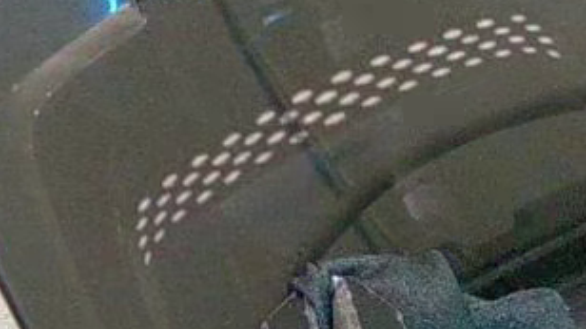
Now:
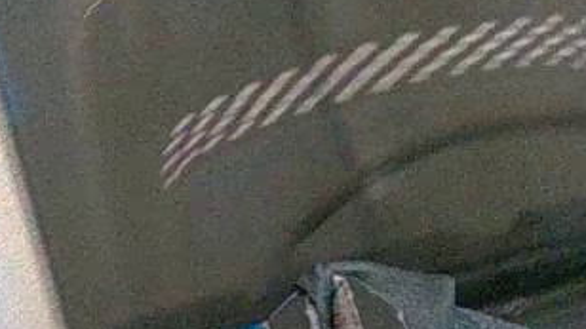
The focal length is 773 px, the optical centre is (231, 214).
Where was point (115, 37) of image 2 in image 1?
[64, 134]
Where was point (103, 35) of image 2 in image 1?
[53, 135]
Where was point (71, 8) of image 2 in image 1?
[17, 117]
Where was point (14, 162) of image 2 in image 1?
out of view
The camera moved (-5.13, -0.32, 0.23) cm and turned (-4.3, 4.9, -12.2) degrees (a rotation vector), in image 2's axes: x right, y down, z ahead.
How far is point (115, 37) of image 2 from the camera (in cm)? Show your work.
In image 1: (64, 134)
Lens distortion: small
Without the rotation = (64, 134) rotated by (4.3, -4.9, 12.2) degrees = (19, 31)
Disparity in x = 19 − 115 = -96 px
Pixels from centre = 19 − 231 = -212 px
Depth = (focal length × move right − pixels from centre × move ahead) / disparity = (773 × (-5.13) − (-212) × 0.23) / (-96) = (-3965.49 − (-48.76)) / (-96) = -3916.73 / (-96) = 40.8 cm
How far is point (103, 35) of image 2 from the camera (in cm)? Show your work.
In image 1: (53, 135)
Lens distortion: small
Without the rotation = (53, 135) rotated by (4.3, -4.9, 12.2) degrees = (8, 29)
Disparity in x = 8 − 103 = -95 px
Pixels from centre = 8 − 231 = -223 px
Depth = (focal length × move right − pixels from centre × move ahead) / disparity = (773 × (-5.13) − (-223) × 0.23) / (-95) = (-3965.49 − (-51.29)) / (-95) = -3914.2 / (-95) = 41.2 cm
